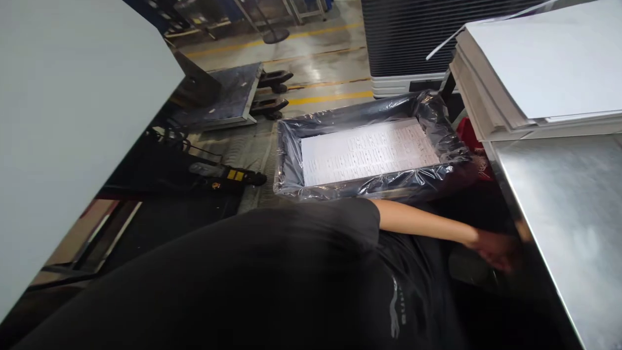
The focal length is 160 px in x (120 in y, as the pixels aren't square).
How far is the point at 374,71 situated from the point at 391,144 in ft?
1.802

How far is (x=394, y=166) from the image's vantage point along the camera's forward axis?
1.582 feet

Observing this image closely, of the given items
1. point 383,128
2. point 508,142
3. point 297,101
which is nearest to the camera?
point 508,142

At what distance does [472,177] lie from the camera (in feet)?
0.953

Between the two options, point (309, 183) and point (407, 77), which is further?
point (407, 77)

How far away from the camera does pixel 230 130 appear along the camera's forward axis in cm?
187.7

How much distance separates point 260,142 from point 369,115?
1.299m

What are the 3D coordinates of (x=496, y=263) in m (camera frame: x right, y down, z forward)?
(0.404, 0.269, 0.241)

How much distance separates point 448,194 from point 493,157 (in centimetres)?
15.7

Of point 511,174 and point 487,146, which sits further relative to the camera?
point 487,146

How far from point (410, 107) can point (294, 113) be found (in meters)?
1.362

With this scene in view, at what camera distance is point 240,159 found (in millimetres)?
1678

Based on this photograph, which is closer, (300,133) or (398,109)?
(398,109)

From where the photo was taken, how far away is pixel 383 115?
49.1 cm

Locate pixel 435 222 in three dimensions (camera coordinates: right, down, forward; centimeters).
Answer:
(23.5, 12.5, 24.7)

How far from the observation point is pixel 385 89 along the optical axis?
766mm

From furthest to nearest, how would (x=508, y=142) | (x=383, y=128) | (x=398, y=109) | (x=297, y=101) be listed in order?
(x=297, y=101)
(x=383, y=128)
(x=398, y=109)
(x=508, y=142)

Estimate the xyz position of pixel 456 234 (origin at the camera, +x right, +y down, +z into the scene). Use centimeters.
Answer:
(27.9, 16.0, 23.9)

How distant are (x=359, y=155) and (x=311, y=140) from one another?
0.743 ft

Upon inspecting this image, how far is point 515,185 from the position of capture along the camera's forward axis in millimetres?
170

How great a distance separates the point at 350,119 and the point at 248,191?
1.240m

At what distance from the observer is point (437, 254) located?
0.333 meters

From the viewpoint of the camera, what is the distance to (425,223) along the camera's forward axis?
0.826ft
